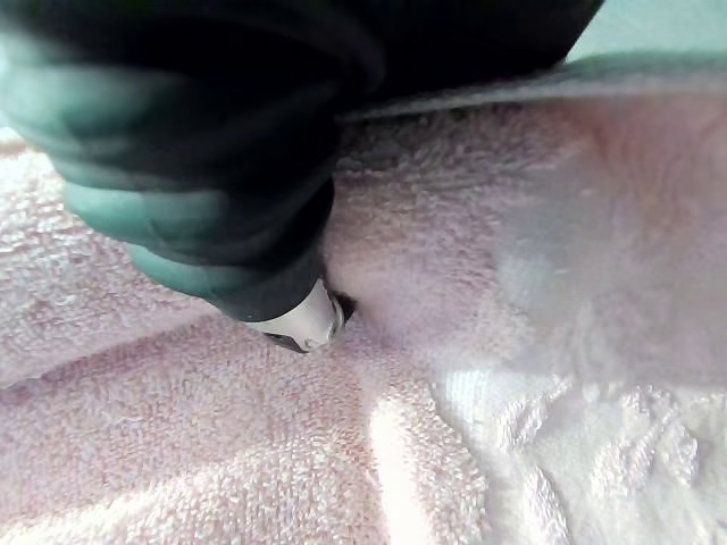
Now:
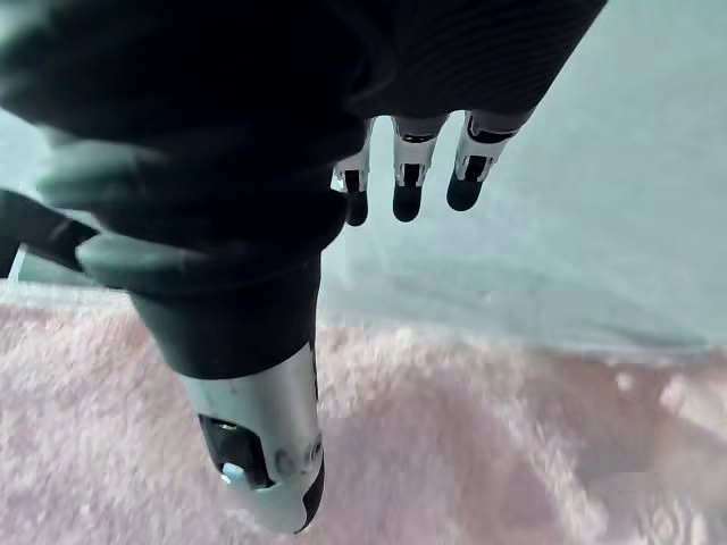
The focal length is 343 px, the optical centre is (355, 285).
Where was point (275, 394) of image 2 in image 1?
on the gripper
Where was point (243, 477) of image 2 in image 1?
on the gripper
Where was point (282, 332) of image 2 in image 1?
on the gripper
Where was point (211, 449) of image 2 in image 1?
on the gripper
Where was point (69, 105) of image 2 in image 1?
on the gripper
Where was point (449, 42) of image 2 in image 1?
on the gripper
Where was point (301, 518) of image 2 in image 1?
on the gripper
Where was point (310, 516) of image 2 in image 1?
on the gripper
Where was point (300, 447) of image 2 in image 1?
on the gripper
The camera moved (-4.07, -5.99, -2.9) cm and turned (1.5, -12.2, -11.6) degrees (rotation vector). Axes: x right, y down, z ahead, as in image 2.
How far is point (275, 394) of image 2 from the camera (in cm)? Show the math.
Match in image 1: it moves with the camera, so can't triangulate
Estimated depth: about 6.5 cm
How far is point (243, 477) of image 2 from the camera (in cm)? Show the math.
Match in image 1: it moves with the camera, so can't triangulate
Estimated depth: about 7.3 cm
